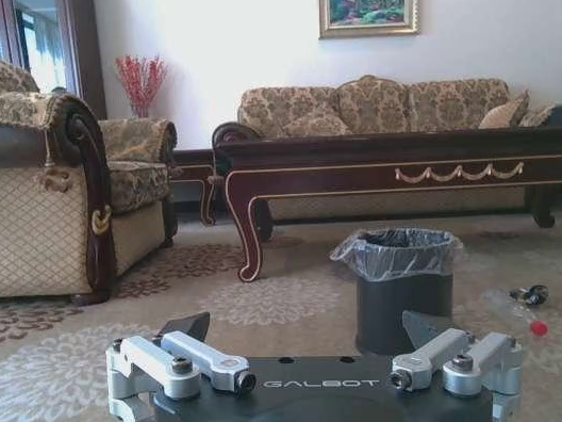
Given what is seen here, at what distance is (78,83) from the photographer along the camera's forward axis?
10.154 feet

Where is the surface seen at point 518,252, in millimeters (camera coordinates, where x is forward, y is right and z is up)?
(1744, 1003, -173)

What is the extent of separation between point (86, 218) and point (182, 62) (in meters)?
2.460

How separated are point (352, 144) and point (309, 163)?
0.538ft

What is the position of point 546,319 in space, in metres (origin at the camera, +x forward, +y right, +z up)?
(1.073, 0.695, -0.283)

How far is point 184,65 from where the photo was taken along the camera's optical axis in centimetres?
345.9

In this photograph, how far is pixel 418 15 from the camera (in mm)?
3376

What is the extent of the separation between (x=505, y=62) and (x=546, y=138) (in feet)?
7.765

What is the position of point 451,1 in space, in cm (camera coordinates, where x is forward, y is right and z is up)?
(335.8, 136.1, 166.5)

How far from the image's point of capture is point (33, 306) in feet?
4.536

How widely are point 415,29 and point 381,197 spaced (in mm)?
1632

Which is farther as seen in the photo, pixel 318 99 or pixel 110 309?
pixel 318 99

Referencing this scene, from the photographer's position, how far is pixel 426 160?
1476 millimetres

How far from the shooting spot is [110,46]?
3442 millimetres

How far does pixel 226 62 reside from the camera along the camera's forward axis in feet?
11.327

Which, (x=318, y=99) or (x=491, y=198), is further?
(x=318, y=99)

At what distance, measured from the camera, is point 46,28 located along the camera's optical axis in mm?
3098

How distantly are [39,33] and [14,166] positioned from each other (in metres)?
2.419

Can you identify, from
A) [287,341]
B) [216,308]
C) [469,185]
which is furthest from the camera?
[469,185]

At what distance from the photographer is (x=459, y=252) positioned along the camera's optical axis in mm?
897

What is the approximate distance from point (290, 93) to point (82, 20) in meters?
1.636

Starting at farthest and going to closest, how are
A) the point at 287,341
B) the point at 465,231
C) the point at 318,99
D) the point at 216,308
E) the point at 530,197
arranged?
the point at 318,99 → the point at 530,197 → the point at 465,231 → the point at 216,308 → the point at 287,341

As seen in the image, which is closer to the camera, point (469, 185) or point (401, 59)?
point (469, 185)
